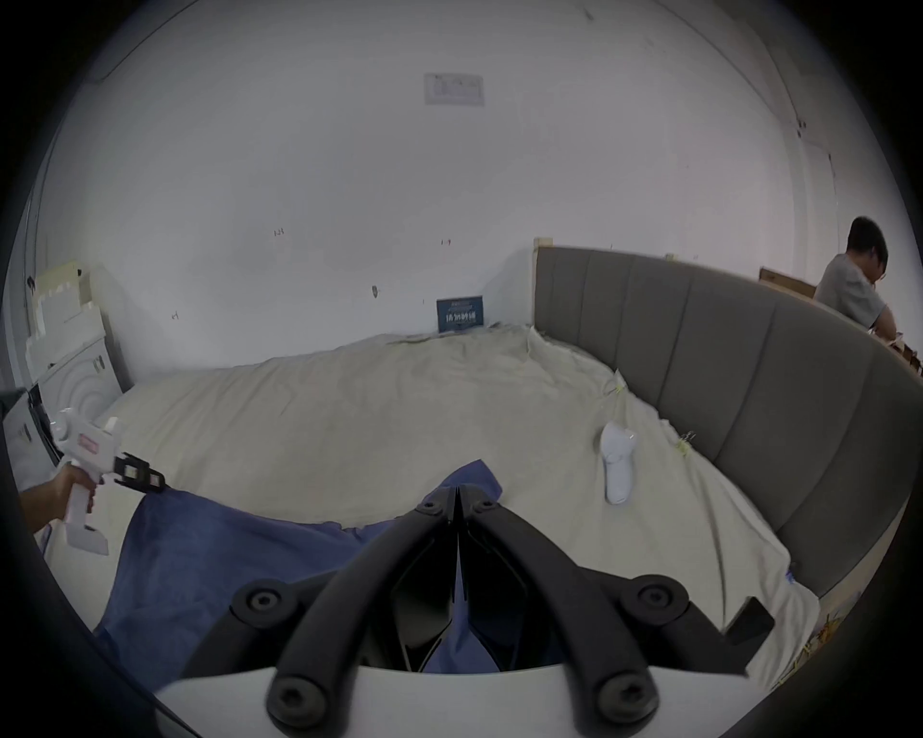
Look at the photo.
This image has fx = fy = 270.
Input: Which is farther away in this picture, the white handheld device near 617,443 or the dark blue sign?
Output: The dark blue sign.
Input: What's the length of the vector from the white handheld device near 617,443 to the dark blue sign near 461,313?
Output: Around 798 mm.
